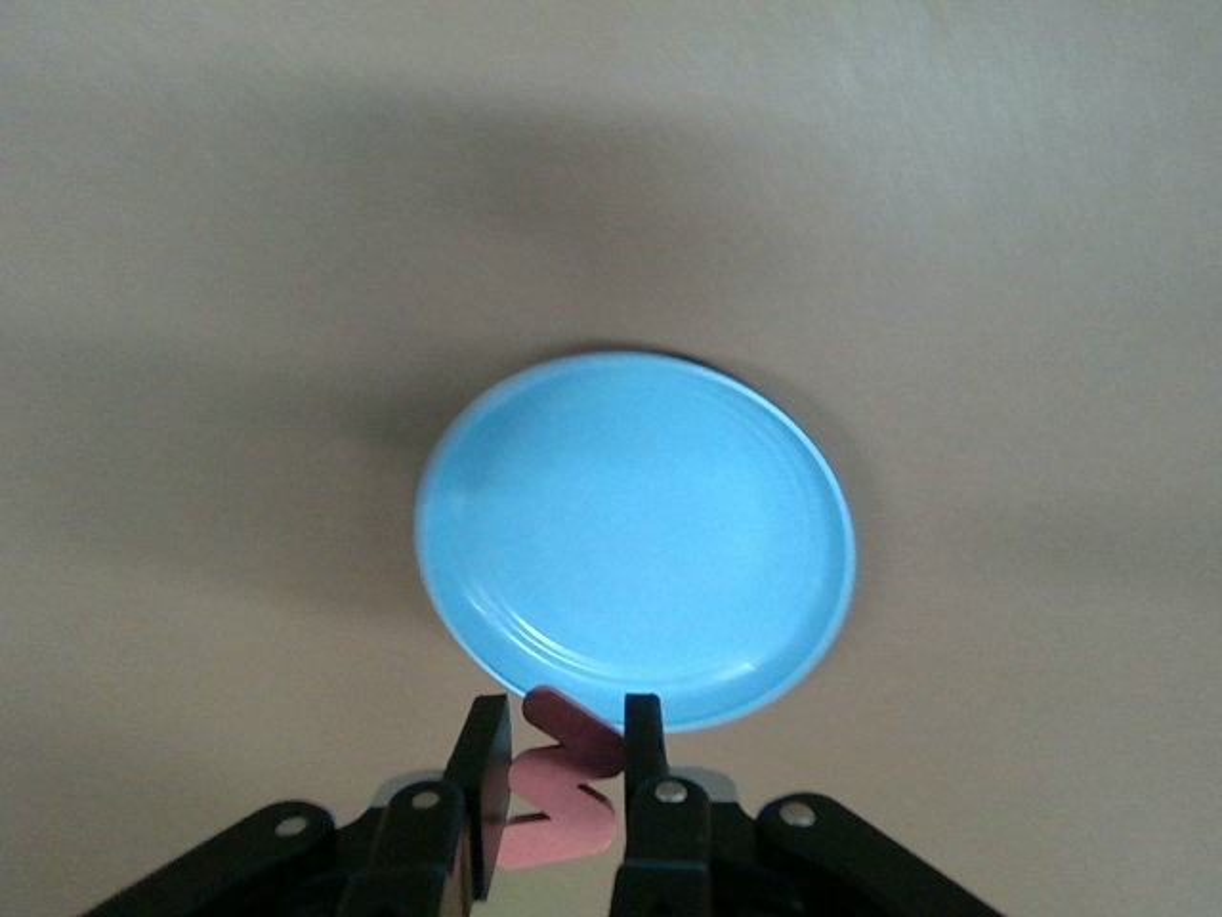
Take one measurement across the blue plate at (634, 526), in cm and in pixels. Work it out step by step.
Physical size: about 19.8 cm
Edges: (425, 471), (846, 603)
Size in the image = sqrt((846 - 425)^2 + (603 - 471)^2) = 441 px
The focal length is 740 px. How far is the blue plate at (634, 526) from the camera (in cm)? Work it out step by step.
Depth = focal length * physical size / size in the image = 740 * 19.8 / 441 = 33.2 cm
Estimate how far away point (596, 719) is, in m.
0.162
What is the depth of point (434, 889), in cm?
8.8
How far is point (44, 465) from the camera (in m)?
0.389
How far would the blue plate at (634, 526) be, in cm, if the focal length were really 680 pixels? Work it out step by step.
Depth = focal length * physical size / size in the image = 680 * 19.8 / 441 = 30.5 cm
